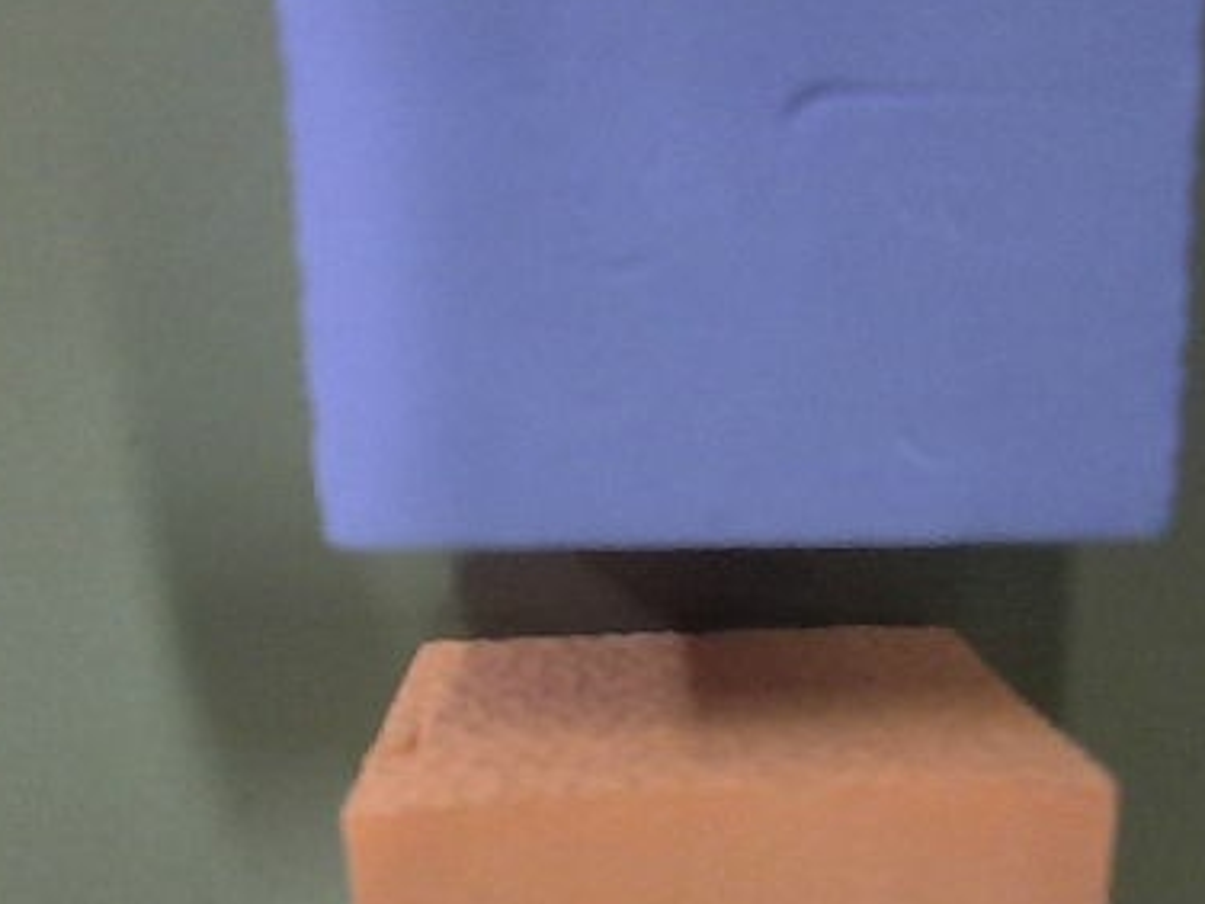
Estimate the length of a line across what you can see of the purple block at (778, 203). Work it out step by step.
True span ≈ 5.8 cm
Edges: (296, 203), (1190, 203)
Span in the image = 1190 − 296 = 894 px
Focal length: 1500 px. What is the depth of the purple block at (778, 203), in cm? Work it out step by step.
Distance from the camera = focal length × true span / span in the image = 1500 × 5.8 / 894 = 9.7 cm
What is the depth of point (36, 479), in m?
0.168
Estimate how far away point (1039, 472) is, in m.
0.103
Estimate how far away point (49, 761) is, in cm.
17.6
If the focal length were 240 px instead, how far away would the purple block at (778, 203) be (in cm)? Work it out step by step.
Distance from the camera = focal length × true span / span in the image = 240 × 5.8 / 894 = 1.6 cm
